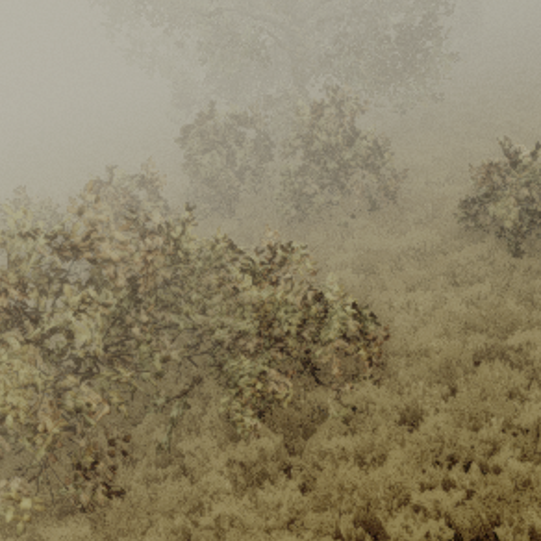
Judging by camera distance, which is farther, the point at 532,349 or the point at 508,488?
the point at 532,349

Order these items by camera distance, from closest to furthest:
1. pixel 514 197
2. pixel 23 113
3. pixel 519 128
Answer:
pixel 514 197, pixel 519 128, pixel 23 113

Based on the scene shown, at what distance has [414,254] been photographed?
1235 centimetres

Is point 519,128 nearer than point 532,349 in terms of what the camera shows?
No

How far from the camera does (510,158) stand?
11299 millimetres

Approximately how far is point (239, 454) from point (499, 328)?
4.35m

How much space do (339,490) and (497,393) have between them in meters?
2.62

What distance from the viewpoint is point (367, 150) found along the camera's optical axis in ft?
47.3

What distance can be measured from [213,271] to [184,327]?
1.26 meters

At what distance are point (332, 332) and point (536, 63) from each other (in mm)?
30219

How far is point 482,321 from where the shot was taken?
29.5 feet

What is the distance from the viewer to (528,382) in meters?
7.49

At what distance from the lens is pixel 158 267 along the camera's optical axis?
8.36 m

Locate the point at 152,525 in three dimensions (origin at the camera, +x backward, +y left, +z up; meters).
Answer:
(-6.65, 1.35, -2.97)

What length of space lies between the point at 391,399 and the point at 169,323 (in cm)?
360

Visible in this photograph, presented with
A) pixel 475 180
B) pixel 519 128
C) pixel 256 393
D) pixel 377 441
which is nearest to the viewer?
pixel 377 441

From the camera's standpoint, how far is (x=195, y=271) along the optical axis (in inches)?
352

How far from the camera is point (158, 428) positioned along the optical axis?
26.9 feet

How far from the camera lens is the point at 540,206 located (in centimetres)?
1115

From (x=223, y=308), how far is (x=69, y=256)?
75.5 inches

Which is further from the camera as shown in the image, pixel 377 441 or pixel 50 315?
pixel 50 315

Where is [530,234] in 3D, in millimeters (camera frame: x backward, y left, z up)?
(-11287, -5076, 660)
